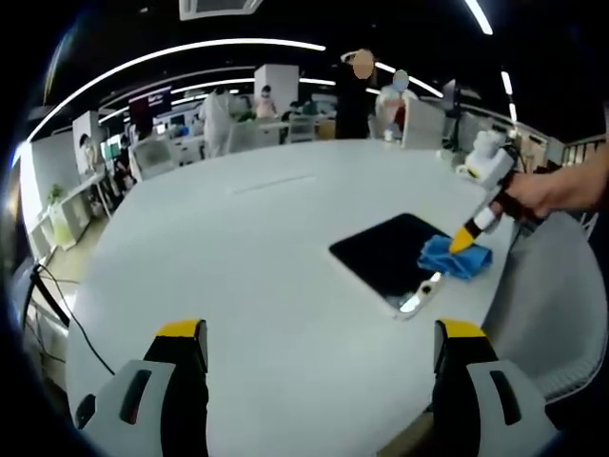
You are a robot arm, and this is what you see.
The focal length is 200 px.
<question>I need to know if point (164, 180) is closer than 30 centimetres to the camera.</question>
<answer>Nope.</answer>
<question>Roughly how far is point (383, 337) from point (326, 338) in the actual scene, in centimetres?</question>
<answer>It's about 6.3 centimetres.</answer>
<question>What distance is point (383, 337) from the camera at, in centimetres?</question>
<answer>It's roughly 19.2 centimetres from the lens.</answer>
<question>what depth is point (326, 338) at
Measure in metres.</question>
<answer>Depth: 0.195 metres.</answer>
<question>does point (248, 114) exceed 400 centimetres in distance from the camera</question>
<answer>Nope.</answer>
